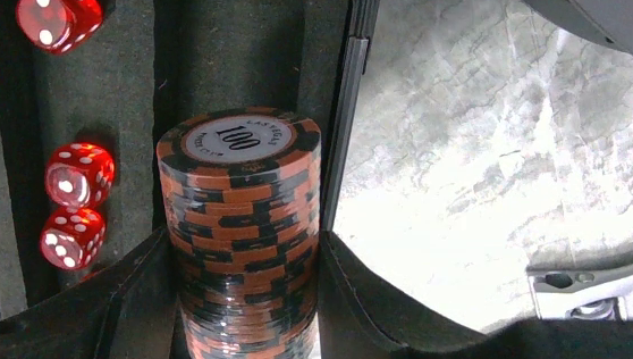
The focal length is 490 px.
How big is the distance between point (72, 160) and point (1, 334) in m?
0.104

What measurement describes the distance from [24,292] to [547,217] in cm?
20.4

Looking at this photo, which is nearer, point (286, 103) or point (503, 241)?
point (286, 103)

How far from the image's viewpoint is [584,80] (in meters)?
0.180

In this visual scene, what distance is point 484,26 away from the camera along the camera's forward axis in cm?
17.4

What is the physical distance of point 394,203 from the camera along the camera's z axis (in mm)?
207

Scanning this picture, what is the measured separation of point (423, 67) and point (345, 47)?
0.061m

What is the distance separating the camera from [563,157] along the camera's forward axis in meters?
0.193

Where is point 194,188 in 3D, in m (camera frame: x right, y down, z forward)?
(-0.028, 0.002, 0.109)

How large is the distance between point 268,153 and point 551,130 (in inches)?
4.84

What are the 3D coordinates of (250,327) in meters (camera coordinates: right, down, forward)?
(-0.017, 0.038, 0.126)

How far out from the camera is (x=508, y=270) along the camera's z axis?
8.56 inches

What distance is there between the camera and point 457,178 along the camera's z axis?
0.200 m

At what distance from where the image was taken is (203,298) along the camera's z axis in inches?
4.88

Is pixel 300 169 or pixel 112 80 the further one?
pixel 112 80

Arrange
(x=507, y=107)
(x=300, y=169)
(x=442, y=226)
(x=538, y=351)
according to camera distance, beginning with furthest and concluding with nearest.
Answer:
(x=442, y=226)
(x=507, y=107)
(x=300, y=169)
(x=538, y=351)

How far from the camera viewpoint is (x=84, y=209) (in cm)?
17.6

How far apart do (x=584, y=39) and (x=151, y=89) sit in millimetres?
144

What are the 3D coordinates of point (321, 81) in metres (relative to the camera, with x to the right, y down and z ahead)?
(0.001, -0.027, 0.134)

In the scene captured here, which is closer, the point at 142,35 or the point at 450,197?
the point at 142,35

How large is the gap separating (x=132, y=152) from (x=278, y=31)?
58 millimetres

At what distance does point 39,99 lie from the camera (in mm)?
162

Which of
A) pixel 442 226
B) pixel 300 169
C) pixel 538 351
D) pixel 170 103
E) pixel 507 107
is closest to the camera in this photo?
pixel 538 351
